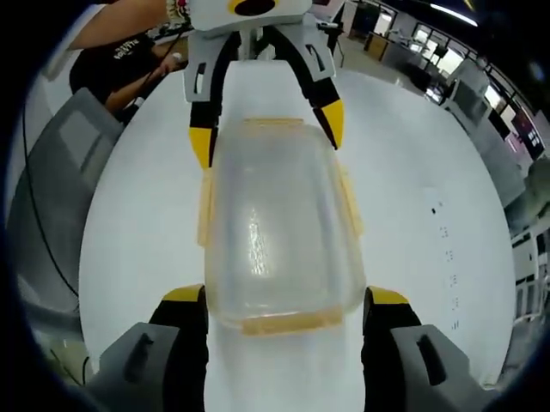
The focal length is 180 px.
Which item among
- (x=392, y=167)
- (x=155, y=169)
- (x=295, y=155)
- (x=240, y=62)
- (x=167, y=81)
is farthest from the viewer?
(x=240, y=62)

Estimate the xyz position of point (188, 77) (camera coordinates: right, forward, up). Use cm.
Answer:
(-7.5, 10.4, 10.6)

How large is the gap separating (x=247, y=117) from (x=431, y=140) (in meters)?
0.45

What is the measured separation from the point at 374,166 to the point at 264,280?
0.23 m

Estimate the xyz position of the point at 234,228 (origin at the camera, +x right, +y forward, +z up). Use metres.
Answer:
(-0.042, 0.158, -0.018)

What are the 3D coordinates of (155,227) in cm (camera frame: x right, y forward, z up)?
(-15.2, 18.1, -2.3)

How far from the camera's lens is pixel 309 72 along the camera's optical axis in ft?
0.38

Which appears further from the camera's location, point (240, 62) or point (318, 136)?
point (240, 62)

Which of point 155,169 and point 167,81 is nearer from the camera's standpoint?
point 155,169

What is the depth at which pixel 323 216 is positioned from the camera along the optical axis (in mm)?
164

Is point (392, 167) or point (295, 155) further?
point (392, 167)

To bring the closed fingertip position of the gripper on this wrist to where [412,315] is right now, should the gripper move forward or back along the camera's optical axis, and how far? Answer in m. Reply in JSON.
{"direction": "back", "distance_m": 0.066}

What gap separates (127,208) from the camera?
186 millimetres

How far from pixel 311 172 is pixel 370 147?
0.526ft

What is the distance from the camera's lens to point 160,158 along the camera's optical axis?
224 mm

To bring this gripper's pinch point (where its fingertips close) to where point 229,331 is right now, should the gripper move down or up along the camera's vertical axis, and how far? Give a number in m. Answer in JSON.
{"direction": "down", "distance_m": 0.066}

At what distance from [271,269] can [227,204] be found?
0.238ft

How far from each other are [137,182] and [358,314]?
13.27 inches

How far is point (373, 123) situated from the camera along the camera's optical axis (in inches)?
11.92

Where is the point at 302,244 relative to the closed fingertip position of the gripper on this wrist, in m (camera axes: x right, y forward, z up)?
(0.006, 0.025, 0.025)

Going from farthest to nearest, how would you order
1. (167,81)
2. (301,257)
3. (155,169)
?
(167,81) > (155,169) > (301,257)

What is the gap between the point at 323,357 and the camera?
0.14 meters

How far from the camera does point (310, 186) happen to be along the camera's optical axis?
0.18m

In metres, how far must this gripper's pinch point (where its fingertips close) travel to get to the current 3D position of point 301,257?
0.02

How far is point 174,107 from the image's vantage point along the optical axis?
0.920 feet

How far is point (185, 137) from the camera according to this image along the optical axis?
24.4 cm

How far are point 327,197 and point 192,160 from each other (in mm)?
187
